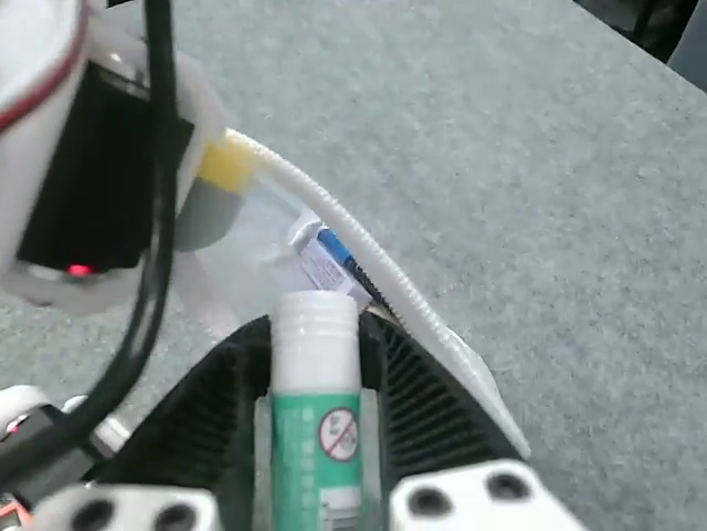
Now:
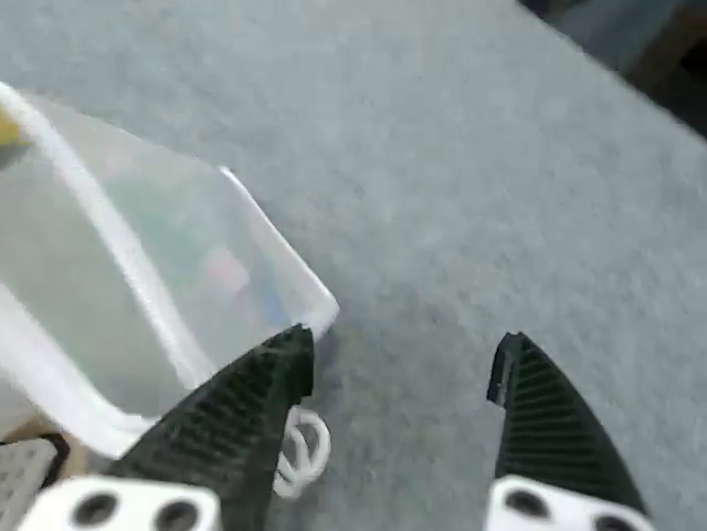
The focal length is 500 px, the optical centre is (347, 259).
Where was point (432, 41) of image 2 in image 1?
[685, 216]
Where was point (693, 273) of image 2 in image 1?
out of view
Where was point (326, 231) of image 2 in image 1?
[531, 413]
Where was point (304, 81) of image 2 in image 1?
[529, 228]
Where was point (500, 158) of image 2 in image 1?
out of view
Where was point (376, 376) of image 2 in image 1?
out of view
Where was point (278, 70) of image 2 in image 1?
[502, 211]
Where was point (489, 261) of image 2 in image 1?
out of view
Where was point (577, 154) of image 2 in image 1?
out of view
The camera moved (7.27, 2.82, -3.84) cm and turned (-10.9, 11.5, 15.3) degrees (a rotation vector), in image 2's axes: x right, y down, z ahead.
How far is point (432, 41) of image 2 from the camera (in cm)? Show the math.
Match in image 1: (685, 216)
Lens distortion: small
Corrected for the turn = (685, 216) rotated by (10.9, -11.5, -15.3) degrees = (534, 56)
Disparity in x = 534 - 432 = 102 px
Pixels from centre = 534 - 347 = 187 px
Depth = (focal length * move right - pixels from centre * move ahead) / disparity = (500 * 7.27 - 187 * (-3.84)) / 102 = (3635 - (-718.08)) / 102 = 4353.08 / 102 = 42.7 cm
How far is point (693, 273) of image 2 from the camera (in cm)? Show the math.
Match in image 1: out of view, so can't triangulate
Estimated depth ~ 37.2 cm
